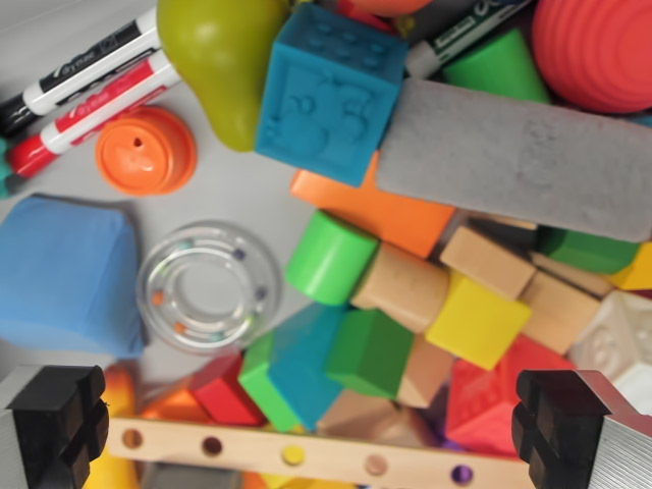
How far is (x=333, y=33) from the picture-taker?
0.771ft

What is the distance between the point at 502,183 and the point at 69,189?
0.248 metres

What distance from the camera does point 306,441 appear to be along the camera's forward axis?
1.020ft

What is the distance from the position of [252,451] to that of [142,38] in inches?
9.55

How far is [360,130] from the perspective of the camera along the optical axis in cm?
22.8

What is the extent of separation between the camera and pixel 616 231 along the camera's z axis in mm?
238

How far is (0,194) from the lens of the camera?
0.290 meters

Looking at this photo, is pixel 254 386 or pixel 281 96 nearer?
pixel 281 96

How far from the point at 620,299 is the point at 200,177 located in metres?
0.259

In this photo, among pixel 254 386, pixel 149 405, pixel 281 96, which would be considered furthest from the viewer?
pixel 149 405

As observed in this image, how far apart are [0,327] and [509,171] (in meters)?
0.286

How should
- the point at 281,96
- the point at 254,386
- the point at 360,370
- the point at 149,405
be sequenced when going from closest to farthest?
1. the point at 281,96
2. the point at 360,370
3. the point at 254,386
4. the point at 149,405

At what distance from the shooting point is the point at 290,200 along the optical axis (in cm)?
31.5

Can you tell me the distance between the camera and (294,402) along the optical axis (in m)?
0.291

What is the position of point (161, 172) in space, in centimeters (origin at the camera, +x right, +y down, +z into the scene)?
(-9.2, -3.9, 27.6)

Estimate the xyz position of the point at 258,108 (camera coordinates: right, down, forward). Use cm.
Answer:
(-3.8, -7.0, 26.3)

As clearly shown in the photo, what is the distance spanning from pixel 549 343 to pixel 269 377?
0.569ft

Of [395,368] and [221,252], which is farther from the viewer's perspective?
[221,252]

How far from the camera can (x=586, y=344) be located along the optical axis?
31.9 centimetres

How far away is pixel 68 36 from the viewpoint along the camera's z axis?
0.921ft

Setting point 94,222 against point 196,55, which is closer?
point 196,55

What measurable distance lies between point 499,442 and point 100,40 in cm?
31.4

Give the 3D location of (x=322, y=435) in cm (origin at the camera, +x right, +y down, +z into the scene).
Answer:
(-0.7, 11.6, 31.7)
